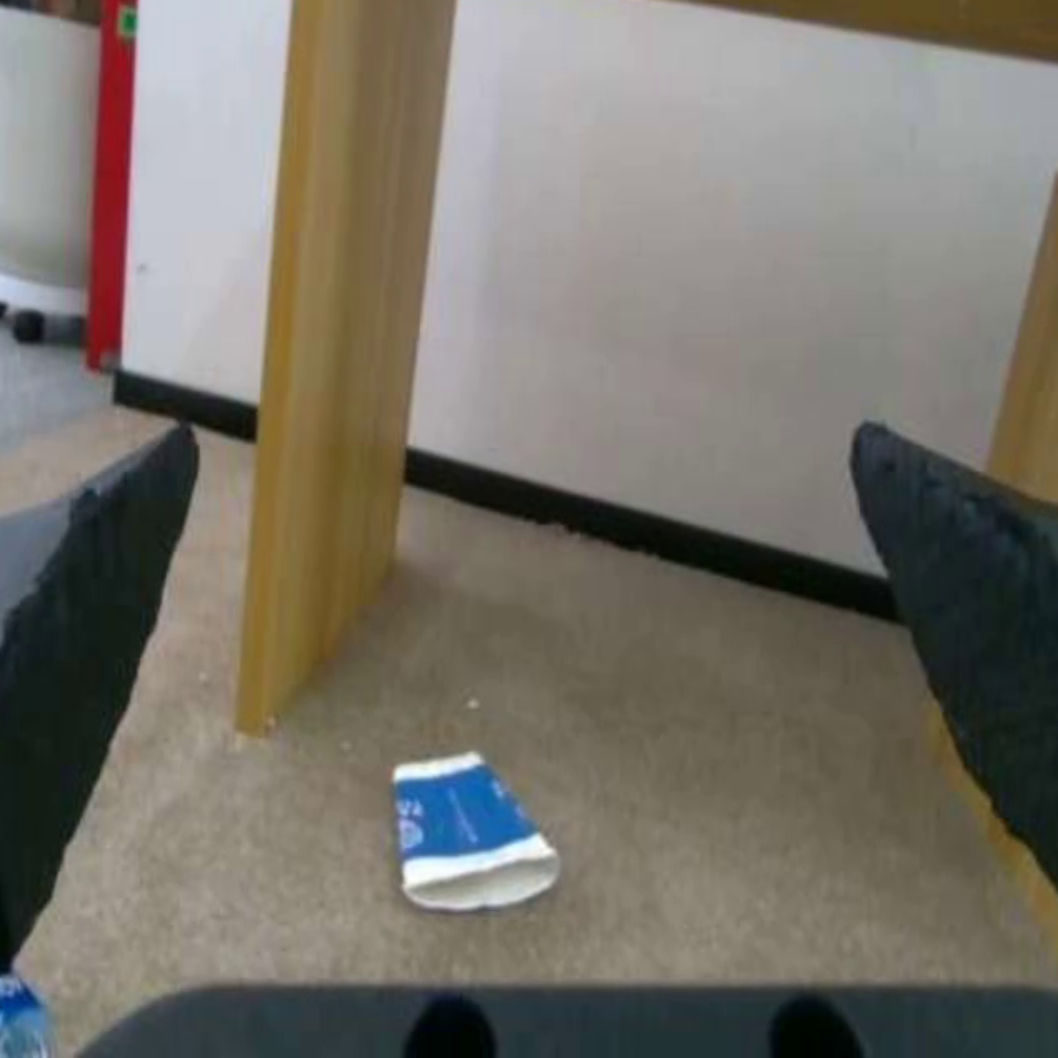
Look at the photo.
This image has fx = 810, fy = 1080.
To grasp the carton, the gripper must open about 10.6 centimeters.
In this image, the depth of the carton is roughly 58.4 centimeters.
